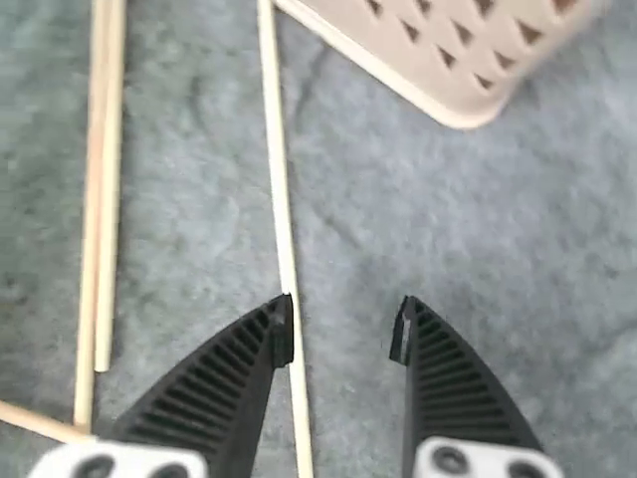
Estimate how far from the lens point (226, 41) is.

Approximately 18.9 cm.

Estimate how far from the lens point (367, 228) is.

Approximately 18.5 cm.

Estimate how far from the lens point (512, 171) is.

Approximately 19.1 cm.

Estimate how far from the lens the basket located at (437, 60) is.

Approximately 16.1 cm.

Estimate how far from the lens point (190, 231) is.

Approximately 18.0 cm.

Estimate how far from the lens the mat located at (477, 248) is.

Approximately 18.7 cm.

